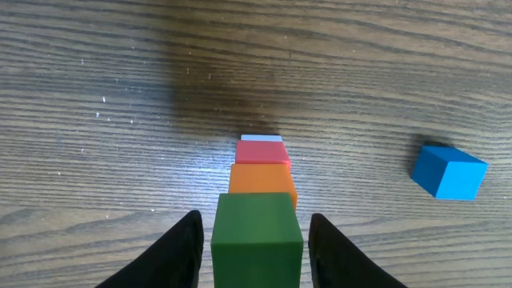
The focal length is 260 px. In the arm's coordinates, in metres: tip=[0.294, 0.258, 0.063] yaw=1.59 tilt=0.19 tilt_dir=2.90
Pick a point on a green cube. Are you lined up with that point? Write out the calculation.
Green cube: at (256, 232)
Going straight down, the gripper lands at: (255, 227)
Gap right in the picture ≈ -0.001 m
Gap up in the picture ≈ 0.013 m
Picture right, in the arm's axes = (cos(yaw), sin(yaw)) = (cos(1.59), sin(1.59)) = (-0.019, 1.000)
Picture up, in the arm's axes = (-sin(yaw), cos(yaw)) = (-1.000, -0.019)
Move = gap right * picture right + gap up * picture up = -0.001 * (-0.019, 1.000) + 0.013 * (-1.000, -0.019) = (-0.013, -0.001) m
Target = tip + move = (0.294, 0.258) + (-0.013, -0.001) = (0.281, 0.257) m
Distance to move = sqrt((-0.013)^2 + (-0.001)^2) = 0.013 m
Lined up (within 0.02 m)? 0.013 < 0.02, so yes
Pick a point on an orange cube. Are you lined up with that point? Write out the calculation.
Orange cube: at (260, 178)
Going straight down, the gripper lands at: (255, 227)
Gap right in the picture ≈ 0.001 m
Gap up in the picture ≈ 0.016 m
Picture right, in the arm's axes = (cos(yaw), sin(yaw)) = (cos(1.59), sin(1.59)) = (-0.019, 1.000)
Picture up, in the arm's axes = (-sin(yaw), cos(yaw)) = (-1.000, -0.019)
Move = gap right * picture right + gap up * picture up = 0.001 * (-0.019, 1.000) + 0.016 * (-1.000, -0.019) = (-0.016, 0.001) m
Target = tip + move = (0.294, 0.258) + (-0.016, 0.001) = (0.278, 0.259) m
Distance to move = sqrt((-0.016)^2 + 0.001^2) = 0.016 m
Lined up (within 0.02 m)? 0.016 < 0.02, so yes
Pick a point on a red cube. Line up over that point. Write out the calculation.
Red cube: at (261, 150)
Going straight down, the gripper lands at: (255, 227)
Gap right in the picture ≈ 0.003 m
Gap up in the picture ≈ 0.017 m
Picture right, in the arm's axes = (cos(yaw), sin(yaw)) = (cos(1.59), sin(1.59)) = (-0.019, 1.000)
Picture up, in the arm's axes = (-sin(yaw), cos(yaw)) = (-1.000, -0.019)
Move = gap right * picture right + gap up * picture up = 0.003 * (-0.019, 1.000) + 0.017 * (-1.000, -0.019) = (-0.017, 0.003) m
Target = tip + move = (0.294, 0.258) + (-0.017, 0.003) = (0.277, 0.261) m
Distance to move = sqrt((-0.017)^2 + 0.003^2) = 0.017 m
Lined up already (within 0.02 m)? 0.017 < 0.02, so yes
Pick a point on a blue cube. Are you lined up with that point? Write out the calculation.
Blue cube: at (447, 170)
Going straight down, the gripper lands at: (255, 227)
Gap right in the picture ≈ 0.117 m
Gap up in the picture ≈ 0.001 m
Picture right, in the arm's axes = (cos(yaw), sin(yaw)) = (cos(1.59), sin(1.59)) = (-0.019, 1.000)
Picture up, in the arm's axes = (-sin(yaw), cos(yaw)) = (-1.000, -0.019)
Move = gap right * picture right + gap up * picture up = 0.117 * (-0.019, 1.000) + 0.001 * (-1.000, -0.019) = (-0.003, 0.117) m
Target = tip + move = (0.294, 0.258) + (-0.003, 0.117) = (0.291, 0.375) m
Distance to move = sqrt((-0.003)^2 + 0.117^2) = 0.117 m
Lined up (within 0.02 m)? 0.117 >= 0.02, so no
